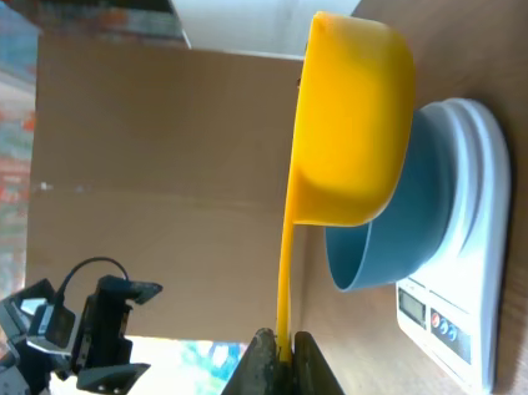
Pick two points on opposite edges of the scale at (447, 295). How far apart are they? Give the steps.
Real span: about 21.6 cm
Opposite edges: (442, 367), (465, 100)
Apparent span = sqrt((465 - 442)^2 + (367 - 100)^2) = 268 px
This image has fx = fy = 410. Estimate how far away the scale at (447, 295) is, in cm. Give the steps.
Distance from the camera = focal length * real span / apparent span = 410 * 21.6 / 268 = 33.0 cm
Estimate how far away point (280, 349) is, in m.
0.084
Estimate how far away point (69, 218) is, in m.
1.070
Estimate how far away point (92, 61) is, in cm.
105.3
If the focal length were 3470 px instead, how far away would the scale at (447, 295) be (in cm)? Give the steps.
Distance from the camera = focal length * real span / apparent span = 3470 * 21.6 / 268 = 279.7 cm
